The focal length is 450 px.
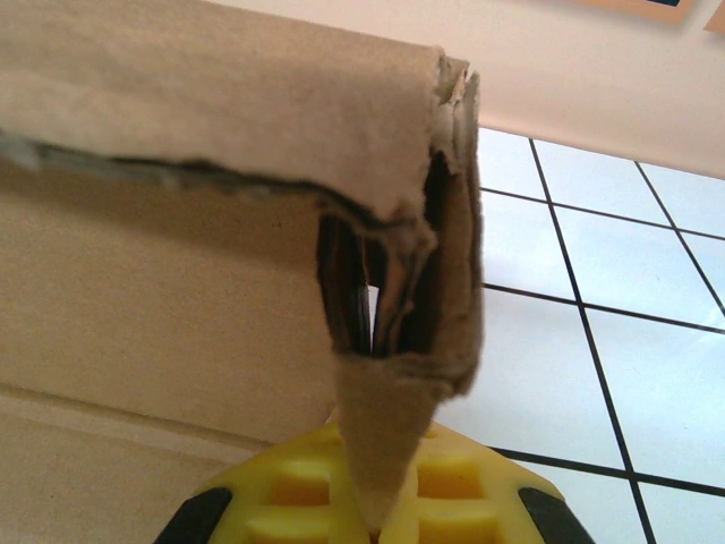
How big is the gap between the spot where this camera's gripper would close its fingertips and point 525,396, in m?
0.14

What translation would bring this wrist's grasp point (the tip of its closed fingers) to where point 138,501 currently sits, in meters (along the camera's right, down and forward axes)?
(-0.080, 0.044, 0.062)

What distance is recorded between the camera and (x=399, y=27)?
38.3cm

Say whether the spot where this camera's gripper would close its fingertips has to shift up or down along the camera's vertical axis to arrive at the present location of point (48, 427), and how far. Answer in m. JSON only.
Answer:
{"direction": "down", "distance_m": 0.022}

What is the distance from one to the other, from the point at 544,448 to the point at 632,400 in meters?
0.06

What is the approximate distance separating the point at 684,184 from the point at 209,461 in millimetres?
433

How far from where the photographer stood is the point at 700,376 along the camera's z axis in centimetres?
23.9

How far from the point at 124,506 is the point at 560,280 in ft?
0.82

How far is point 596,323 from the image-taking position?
0.26 meters

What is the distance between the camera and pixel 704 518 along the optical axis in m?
0.19

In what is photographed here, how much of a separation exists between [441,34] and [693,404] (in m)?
0.33

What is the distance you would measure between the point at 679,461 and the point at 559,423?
0.184ft

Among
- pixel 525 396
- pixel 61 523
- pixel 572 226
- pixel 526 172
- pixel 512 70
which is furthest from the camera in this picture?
pixel 512 70

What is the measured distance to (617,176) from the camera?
37.8 centimetres

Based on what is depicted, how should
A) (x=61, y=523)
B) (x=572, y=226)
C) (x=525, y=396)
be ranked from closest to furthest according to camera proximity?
(x=61, y=523) < (x=525, y=396) < (x=572, y=226)

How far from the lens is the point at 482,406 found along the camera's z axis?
0.21 metres

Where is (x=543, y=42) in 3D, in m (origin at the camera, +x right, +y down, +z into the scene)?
(0.155, -0.200, 0.380)

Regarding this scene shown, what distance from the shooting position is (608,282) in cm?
28.1

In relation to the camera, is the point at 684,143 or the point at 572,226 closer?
the point at 572,226

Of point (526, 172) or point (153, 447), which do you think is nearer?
point (153, 447)

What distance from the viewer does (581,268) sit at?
286 millimetres

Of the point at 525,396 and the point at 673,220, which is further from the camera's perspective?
the point at 673,220

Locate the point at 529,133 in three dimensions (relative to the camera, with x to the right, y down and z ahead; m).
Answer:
(0.161, -0.138, 0.429)

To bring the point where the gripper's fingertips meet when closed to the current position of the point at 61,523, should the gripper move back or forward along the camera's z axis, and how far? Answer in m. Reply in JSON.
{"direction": "forward", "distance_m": 0.055}

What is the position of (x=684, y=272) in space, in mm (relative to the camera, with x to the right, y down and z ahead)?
(219, -3, 301)

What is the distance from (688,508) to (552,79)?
0.35 metres

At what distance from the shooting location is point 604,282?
28.0 cm
